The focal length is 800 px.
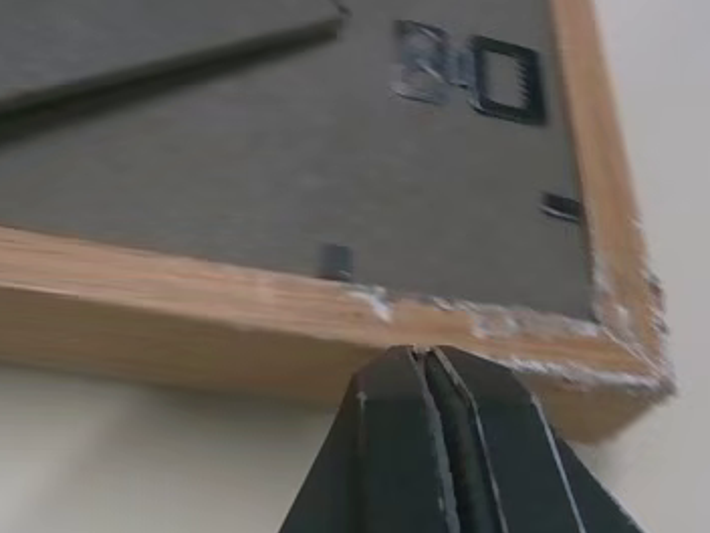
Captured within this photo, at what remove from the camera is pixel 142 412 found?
120 mm

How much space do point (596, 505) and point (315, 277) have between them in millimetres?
70

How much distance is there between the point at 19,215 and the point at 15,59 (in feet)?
0.095

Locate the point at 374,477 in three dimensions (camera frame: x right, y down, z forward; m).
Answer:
(0.002, 0.017, 0.064)

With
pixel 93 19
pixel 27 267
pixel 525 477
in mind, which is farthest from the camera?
pixel 93 19

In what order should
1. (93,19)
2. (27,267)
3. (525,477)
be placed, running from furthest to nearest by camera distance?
(93,19) → (27,267) → (525,477)

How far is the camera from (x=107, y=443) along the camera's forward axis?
0.387 feet

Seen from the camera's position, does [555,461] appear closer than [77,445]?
Yes

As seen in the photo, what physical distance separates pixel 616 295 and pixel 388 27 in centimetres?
8.4

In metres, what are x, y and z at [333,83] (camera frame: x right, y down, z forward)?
(-0.004, -0.037, 0.162)

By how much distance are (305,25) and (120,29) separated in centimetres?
3.9

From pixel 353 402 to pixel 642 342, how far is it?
83mm

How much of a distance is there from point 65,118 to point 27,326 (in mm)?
43

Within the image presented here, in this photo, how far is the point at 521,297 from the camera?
0.454 feet

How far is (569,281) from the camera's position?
0.144 meters

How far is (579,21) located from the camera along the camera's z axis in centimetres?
19.8

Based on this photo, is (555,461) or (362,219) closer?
(555,461)

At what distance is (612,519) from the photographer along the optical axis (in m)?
0.066

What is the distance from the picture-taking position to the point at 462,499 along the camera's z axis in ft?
0.208

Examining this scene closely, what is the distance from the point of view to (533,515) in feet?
0.205

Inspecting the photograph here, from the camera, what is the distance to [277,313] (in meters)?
0.121

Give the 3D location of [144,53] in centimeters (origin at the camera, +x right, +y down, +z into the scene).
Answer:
(-3.8, -3.9, 14.5)

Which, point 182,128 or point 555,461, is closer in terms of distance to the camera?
point 555,461
